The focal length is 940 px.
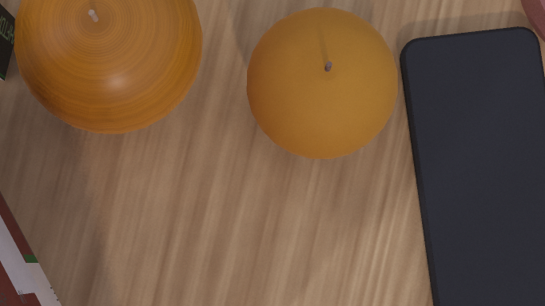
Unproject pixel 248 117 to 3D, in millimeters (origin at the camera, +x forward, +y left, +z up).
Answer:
(464, 12, 17)

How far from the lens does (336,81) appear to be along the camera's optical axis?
0.401 m

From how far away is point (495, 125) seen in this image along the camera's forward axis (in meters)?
0.457

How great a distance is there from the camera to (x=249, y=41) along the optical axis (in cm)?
46.8

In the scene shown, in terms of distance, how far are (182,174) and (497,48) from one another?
167 mm

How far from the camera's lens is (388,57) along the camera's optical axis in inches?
16.43

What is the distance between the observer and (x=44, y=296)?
0.426 m

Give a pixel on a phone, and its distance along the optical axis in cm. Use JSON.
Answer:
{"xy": [487, 179], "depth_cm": 45.4}

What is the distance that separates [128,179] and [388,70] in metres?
0.139

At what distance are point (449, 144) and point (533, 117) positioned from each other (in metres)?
0.044

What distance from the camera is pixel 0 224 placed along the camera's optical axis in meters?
0.420

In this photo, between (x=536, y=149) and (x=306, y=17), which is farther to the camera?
(x=536, y=149)

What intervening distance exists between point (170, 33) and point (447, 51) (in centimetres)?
14.4

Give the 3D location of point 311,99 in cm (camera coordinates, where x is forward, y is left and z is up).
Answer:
(40.2, -1.7, 2.3)

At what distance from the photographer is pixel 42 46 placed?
393 mm

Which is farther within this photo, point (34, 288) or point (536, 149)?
point (536, 149)

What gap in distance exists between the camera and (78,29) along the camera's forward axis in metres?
0.388
